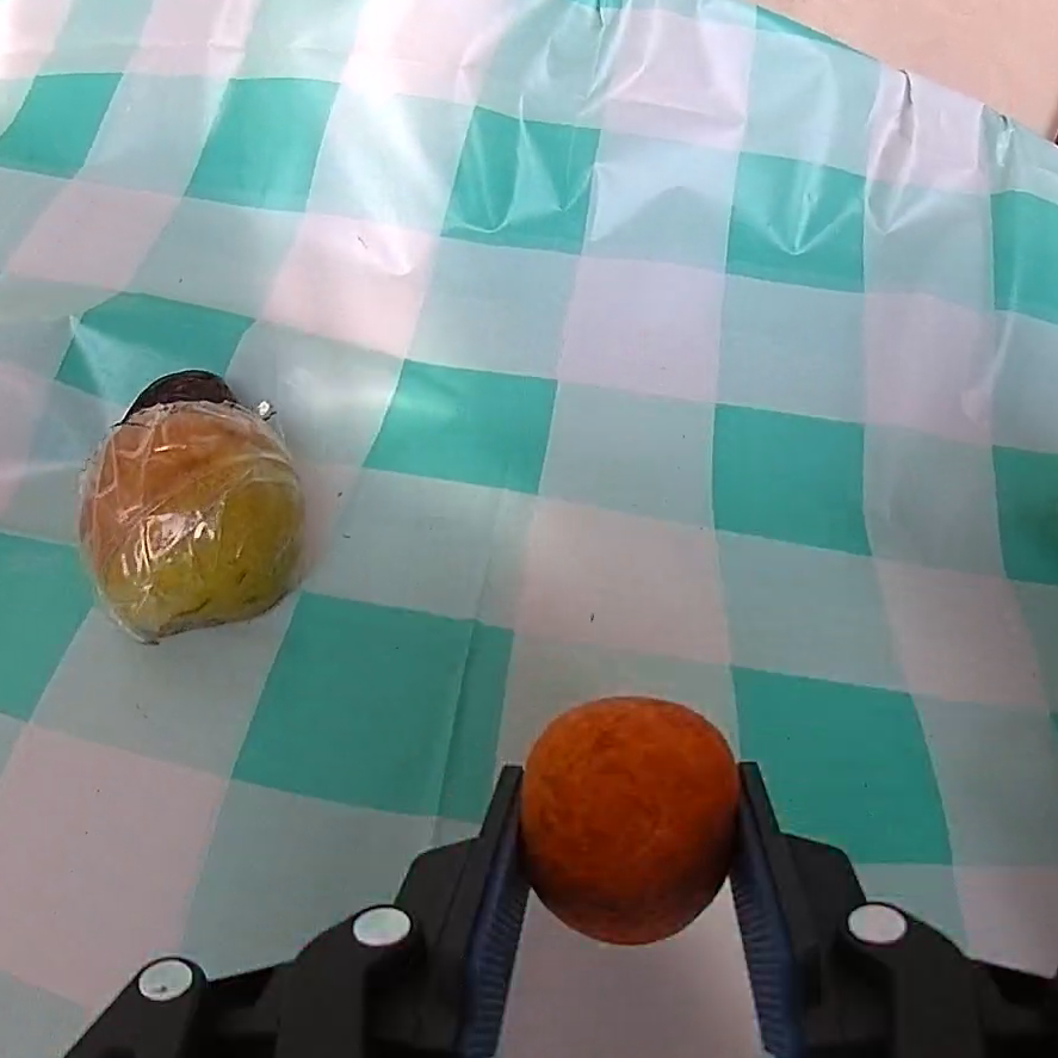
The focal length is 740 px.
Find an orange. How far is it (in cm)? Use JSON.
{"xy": [626, 816], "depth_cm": 9.4}
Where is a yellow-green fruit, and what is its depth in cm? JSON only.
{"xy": [190, 493], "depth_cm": 14.2}
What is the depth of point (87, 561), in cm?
14.0
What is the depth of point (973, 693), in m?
0.21
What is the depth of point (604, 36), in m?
0.22
